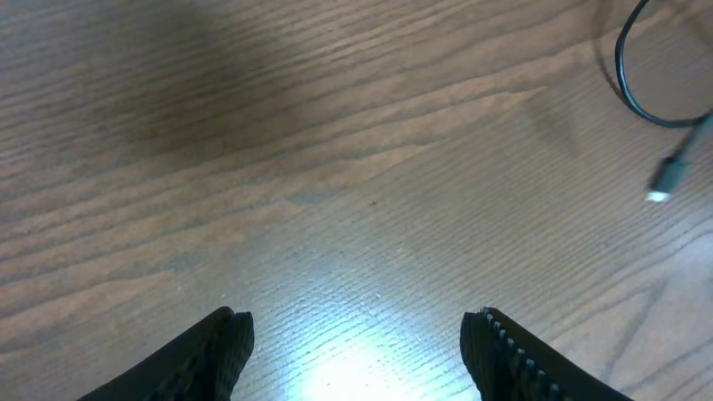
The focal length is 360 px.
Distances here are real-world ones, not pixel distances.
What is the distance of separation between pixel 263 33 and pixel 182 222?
13.0 cm

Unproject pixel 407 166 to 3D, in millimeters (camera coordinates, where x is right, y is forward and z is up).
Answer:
(33, 249, 24)

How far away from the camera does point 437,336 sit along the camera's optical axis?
24.7 cm

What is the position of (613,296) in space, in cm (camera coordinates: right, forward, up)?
(19.7, 27.8, -7.4)

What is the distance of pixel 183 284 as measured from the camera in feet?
0.707

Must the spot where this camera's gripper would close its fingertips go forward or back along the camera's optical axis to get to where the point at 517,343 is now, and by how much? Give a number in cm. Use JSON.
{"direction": "back", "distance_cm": 2.2}

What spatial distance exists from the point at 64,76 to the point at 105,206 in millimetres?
80

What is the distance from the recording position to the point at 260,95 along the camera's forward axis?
231 millimetres

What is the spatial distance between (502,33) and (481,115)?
0.219 feet

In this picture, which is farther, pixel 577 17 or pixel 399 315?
pixel 577 17

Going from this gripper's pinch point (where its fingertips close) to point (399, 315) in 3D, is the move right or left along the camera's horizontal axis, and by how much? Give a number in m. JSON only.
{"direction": "right", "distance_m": 0.028}

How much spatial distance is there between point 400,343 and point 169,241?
16.0 centimetres

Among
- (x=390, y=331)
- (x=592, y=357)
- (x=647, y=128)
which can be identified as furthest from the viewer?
(x=647, y=128)

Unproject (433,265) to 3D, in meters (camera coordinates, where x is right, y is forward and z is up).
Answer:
(0.051, 0.249, -0.044)

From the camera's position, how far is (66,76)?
0.209 m

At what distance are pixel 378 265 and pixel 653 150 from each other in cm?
24.9

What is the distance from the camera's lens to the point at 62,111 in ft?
0.680

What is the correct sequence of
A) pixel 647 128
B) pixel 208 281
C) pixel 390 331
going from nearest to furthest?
pixel 208 281
pixel 390 331
pixel 647 128

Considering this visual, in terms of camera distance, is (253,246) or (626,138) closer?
(253,246)

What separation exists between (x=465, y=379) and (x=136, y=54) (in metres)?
0.300

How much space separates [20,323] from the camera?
0.198 meters

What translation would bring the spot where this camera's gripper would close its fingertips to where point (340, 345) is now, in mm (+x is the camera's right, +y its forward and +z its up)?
(-11, 138, -60)

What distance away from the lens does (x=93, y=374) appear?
203 millimetres

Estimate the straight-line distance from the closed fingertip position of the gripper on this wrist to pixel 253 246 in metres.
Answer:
0.145

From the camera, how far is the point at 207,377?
0.258ft

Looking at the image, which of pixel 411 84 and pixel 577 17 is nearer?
pixel 411 84

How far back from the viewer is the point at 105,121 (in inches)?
8.33
